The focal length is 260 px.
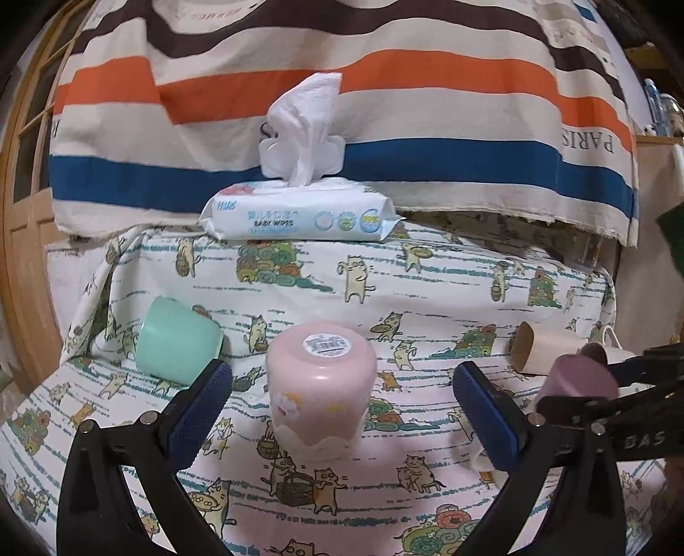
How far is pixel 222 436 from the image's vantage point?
0.186 metres

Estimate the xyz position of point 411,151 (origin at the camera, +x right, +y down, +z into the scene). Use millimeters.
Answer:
(95, -183, 316)

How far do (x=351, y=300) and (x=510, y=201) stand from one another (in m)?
0.256

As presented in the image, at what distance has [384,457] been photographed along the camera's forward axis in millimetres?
185

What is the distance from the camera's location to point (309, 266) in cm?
28.4

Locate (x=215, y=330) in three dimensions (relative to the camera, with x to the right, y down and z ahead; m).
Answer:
(-0.141, 0.050, 0.270)

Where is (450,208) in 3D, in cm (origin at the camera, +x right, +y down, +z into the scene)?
(16.0, -11.3, 34.8)

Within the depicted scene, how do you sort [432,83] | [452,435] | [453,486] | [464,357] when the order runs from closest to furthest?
1. [453,486]
2. [452,435]
3. [432,83]
4. [464,357]

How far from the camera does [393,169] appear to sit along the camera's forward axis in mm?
334

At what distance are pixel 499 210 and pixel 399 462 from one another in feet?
1.088

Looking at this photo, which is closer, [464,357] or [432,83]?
[432,83]

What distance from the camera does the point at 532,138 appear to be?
0.242 meters

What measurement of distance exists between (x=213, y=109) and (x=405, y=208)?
0.303m

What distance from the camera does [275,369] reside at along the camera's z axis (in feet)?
0.545

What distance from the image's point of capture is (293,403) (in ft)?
0.529

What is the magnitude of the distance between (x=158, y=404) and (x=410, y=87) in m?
0.486

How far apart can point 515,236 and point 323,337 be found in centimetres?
47.8

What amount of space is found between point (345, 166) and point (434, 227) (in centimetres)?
17.4

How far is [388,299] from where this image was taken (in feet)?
0.956

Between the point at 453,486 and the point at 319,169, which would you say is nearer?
the point at 453,486

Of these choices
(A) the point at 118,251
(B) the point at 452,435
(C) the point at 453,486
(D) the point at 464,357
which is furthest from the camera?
(D) the point at 464,357

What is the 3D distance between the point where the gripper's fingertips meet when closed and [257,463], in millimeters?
129

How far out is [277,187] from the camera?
0.282m

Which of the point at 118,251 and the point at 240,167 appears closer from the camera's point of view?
the point at 118,251

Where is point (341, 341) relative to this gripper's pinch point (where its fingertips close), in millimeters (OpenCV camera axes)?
(1, 7, 67)

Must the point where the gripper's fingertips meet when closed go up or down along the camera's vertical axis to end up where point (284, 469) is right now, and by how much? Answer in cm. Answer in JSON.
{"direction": "down", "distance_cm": 10.8}

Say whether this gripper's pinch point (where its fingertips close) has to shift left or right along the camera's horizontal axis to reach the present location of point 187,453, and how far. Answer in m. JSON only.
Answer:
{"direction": "left", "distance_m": 0.050}
